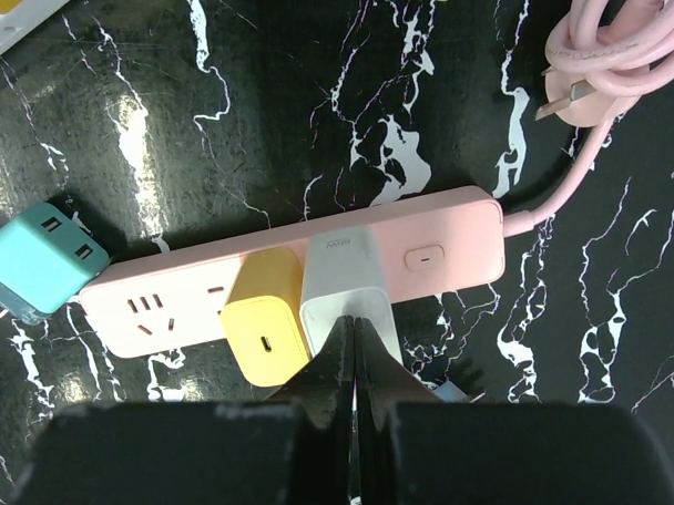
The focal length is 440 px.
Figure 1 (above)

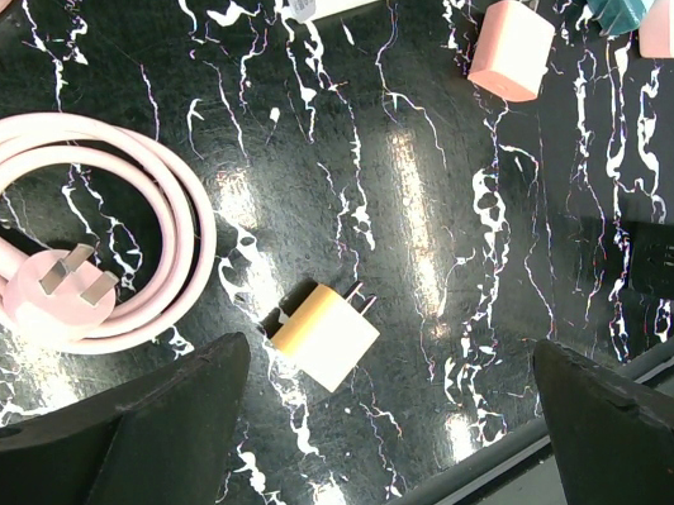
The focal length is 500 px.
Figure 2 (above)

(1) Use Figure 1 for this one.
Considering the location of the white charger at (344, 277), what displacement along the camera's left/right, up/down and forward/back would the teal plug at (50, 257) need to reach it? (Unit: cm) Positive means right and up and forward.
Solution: (13.4, -0.8, -3.9)
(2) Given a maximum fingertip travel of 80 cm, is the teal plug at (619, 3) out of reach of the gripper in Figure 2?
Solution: no
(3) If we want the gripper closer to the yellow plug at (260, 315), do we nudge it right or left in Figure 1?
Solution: left
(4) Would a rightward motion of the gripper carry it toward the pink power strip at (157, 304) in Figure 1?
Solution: no
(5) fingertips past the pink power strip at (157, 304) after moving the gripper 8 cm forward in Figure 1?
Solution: yes
